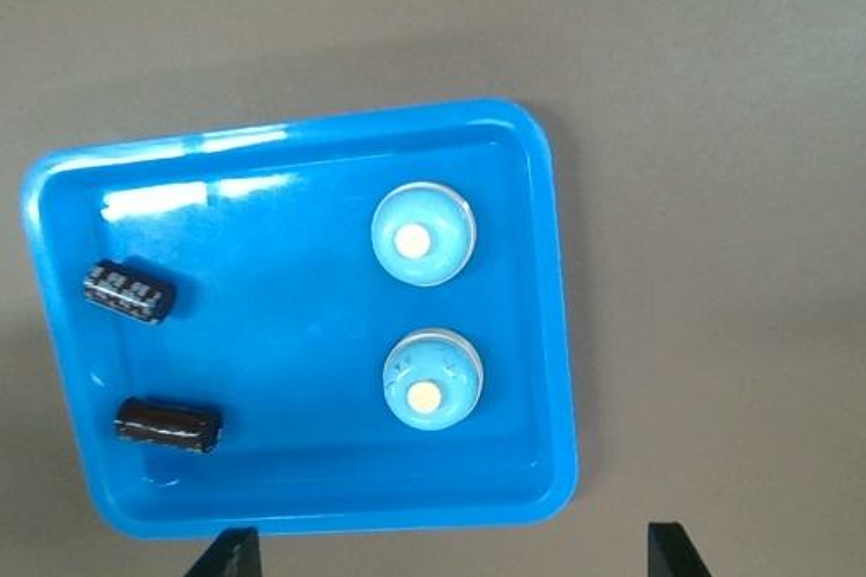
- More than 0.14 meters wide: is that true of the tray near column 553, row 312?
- Yes.
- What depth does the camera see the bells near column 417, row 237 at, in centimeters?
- Roughly 37.4 centimeters from the viewpoint.
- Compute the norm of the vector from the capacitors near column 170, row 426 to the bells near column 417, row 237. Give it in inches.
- approx 8.3 inches
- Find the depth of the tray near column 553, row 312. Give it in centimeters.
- About 38.7 centimeters from the camera.
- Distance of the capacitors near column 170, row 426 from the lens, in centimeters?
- 42.5 centimeters, roughly.
